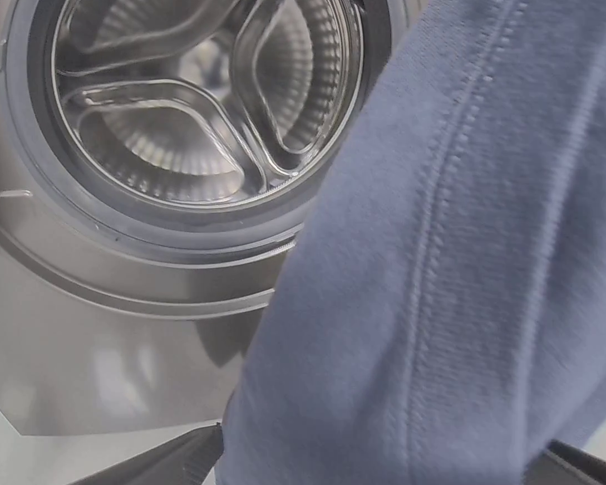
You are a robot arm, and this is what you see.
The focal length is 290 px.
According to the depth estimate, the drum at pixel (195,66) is 42.9 centimeters from the camera.
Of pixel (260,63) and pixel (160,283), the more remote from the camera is pixel (260,63).
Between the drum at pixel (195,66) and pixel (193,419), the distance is 53.9 centimeters.
